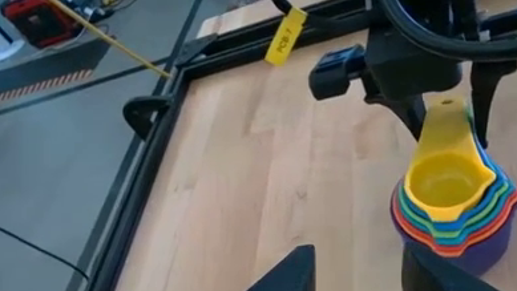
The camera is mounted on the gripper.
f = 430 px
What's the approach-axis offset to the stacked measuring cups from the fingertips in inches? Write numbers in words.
six inches

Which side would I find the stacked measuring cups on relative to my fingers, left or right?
right

